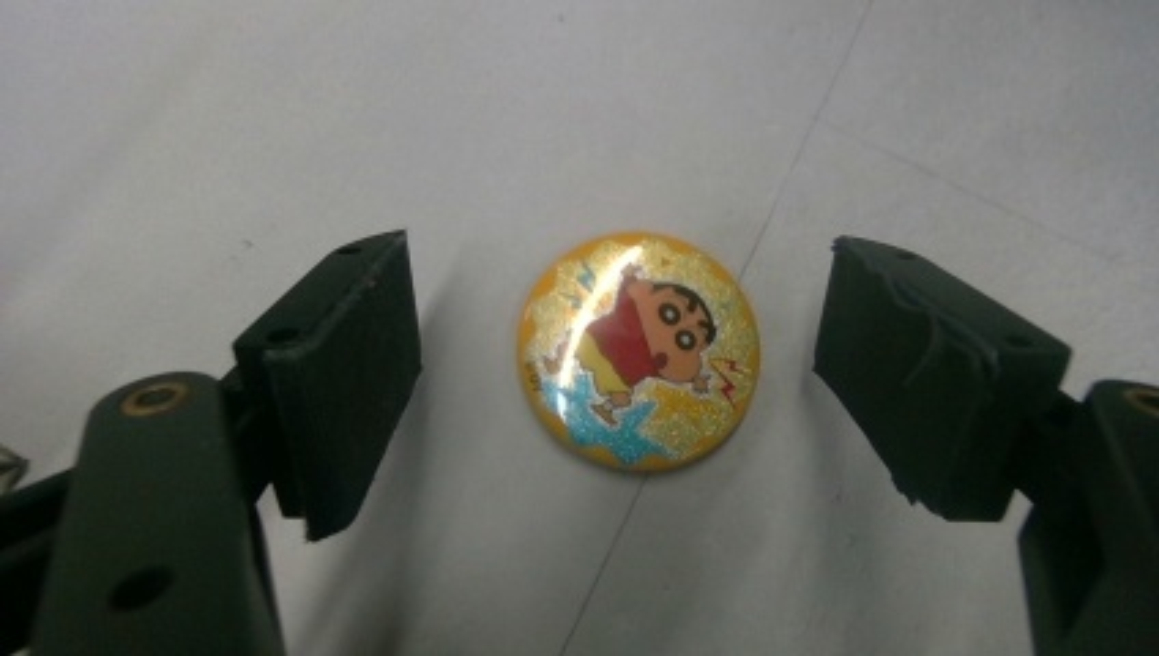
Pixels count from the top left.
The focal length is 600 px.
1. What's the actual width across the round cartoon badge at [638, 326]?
It's about 43 mm across.
